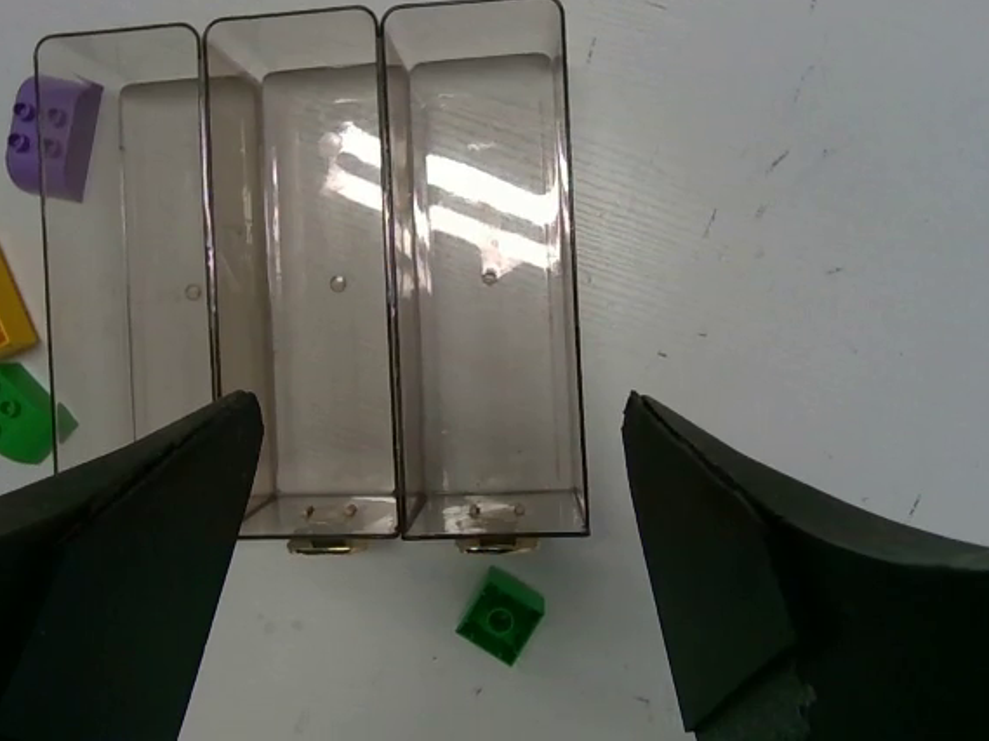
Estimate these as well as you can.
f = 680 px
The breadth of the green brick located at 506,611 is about 3.2 cm.
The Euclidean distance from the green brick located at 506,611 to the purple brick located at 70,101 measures 33.7 cm.
